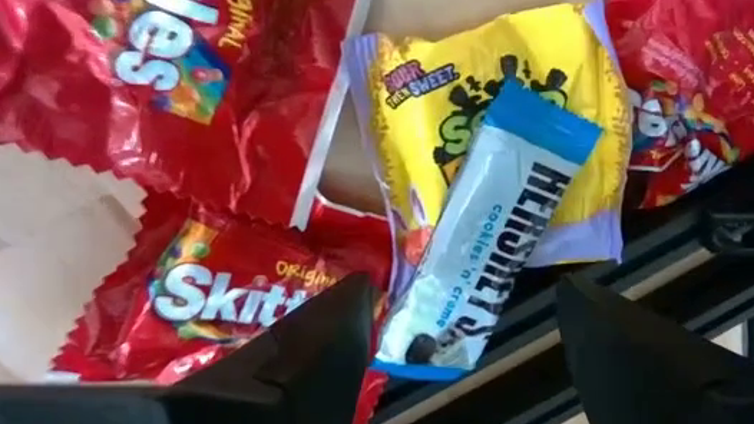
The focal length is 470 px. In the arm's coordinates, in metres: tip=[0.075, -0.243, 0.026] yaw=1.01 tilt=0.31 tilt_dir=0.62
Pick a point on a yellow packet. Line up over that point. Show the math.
Yellow packet: pixel (426, 83)
Spot straight below the gripper: (434, 240)
Error right in the image ≈ 0.000 m
Error up in the image ≈ 0.043 m
Image right, in the arm's axes = (cos(yaw), sin(yaw)) = (cos(1.01), sin(1.01)) = (0.532, 0.847)
Image up, in the arm's axes = (-sin(yaw), cos(yaw)) = (-0.847, 0.532)
Move = error right * image right + error up * image up = 0.000 * (0.532, 0.847) + 0.043 * (-0.847, 0.532) = (-0.036, 0.023) m
Target = tip + move = (0.075, -0.243) + (-0.036, 0.023) = (0.039, -0.220) m
Distance to move = sqrt((-0.036)^2 + 0.023^2) = 0.043 m
Lined up before the move (within 0.02 m)? 0.043 >= 0.02, so no
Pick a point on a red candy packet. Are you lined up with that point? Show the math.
Red candy packet: pixel (718, 45)
Spot straight below the gripper: (434, 240)
Error right in the image ≈ 0.084 m
Error up in the image ≈ 0.050 m
Image right, in the arm's axes = (cos(yaw), sin(yaw)) = (cos(1.01), sin(1.01)) = (0.532, 0.847)
Image up, in the arm's axes = (-sin(yaw), cos(yaw)) = (-0.847, 0.532)
Move = error right * image right + error up * image up = 0.084 * (0.532, 0.847) + 0.050 * (-0.847, 0.532) = (0.002, 0.098) m
Target = tip + move = (0.075, -0.243) + (0.002, 0.098) = (0.077, -0.145) m
Distance to move = sqrt(0.002^2 + 0.098^2) = 0.098 m
Lined up (within 0.02 m)? 0.098 >= 0.02, so no
